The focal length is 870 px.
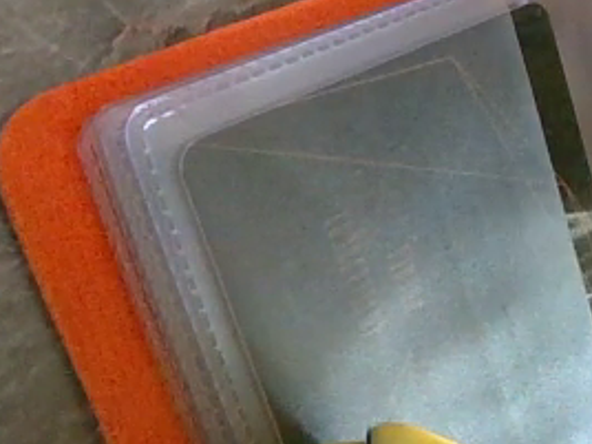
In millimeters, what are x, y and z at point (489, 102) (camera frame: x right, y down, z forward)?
(25, -15, 108)

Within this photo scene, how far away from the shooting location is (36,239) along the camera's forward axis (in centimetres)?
8.6

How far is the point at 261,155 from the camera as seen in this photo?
0.303ft

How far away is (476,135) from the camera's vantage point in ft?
0.35

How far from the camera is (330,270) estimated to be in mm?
97

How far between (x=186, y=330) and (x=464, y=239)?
37 mm

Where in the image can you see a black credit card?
[584, 239]

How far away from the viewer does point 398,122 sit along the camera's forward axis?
0.10m

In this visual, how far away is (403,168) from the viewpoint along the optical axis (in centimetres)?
10.1

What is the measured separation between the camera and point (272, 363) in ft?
0.31

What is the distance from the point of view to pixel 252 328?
0.304ft

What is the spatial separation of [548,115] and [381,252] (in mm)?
33

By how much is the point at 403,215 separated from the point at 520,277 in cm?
2.1

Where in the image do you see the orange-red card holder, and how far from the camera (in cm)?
(65, 261), 8.7 cm

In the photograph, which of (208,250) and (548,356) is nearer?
(208,250)

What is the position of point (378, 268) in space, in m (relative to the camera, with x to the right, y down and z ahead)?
(0.010, 0.005, 0.100)

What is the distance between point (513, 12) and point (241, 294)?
53 mm
